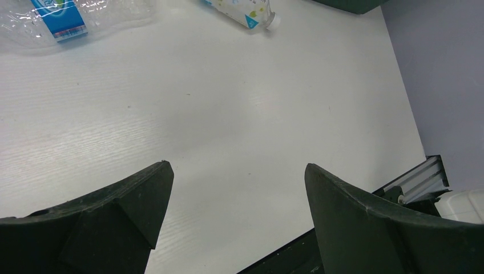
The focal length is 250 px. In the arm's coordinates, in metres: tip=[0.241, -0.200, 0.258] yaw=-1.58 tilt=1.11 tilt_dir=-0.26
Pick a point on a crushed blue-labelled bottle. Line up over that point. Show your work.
Crushed blue-labelled bottle: at (249, 11)
Where the gripper would land: (170, 175)
Error right in the picture ≈ 0.106 m
Error up in the picture ≈ 0.275 m
Picture right, in the arm's axes = (cos(yaw), sin(yaw)) = (cos(-1.58), sin(-1.58)) = (-0.009, -1.000)
Picture up, in the arm's axes = (-sin(yaw), cos(yaw)) = (1.000, -0.009)
Move = error right × picture right + error up × picture up = 0.106 × (-0.009, -1.000) + 0.275 × (1.000, -0.009) = (0.274, -0.108) m
New position = tip + move = (0.241, -0.200) + (0.274, -0.108) = (0.515, -0.308) m
Distance to move = √(0.274² + (-0.108)²) = 0.295 m
Already lined up (within 0.02 m)? 0.295 ≥ 0.02, so no
